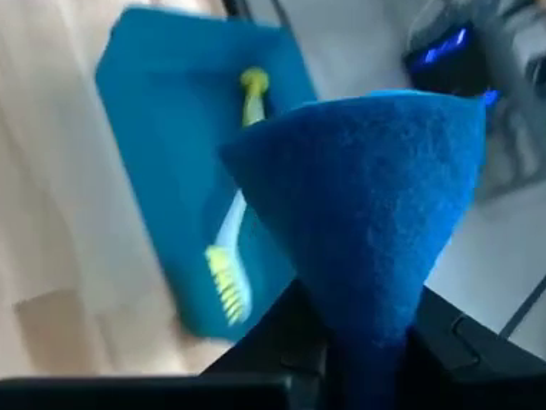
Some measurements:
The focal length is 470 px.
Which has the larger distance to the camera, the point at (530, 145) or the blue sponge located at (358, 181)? The point at (530, 145) is further away.
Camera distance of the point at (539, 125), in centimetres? It's 271.3 cm away.
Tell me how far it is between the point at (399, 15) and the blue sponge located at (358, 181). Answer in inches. Around 130.4 in, point to point.
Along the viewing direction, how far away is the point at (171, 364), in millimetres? Maybe 343 mm.
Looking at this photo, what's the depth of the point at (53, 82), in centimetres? It's 35.0 cm away.
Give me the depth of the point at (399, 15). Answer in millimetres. Its depth is about 3008 mm.
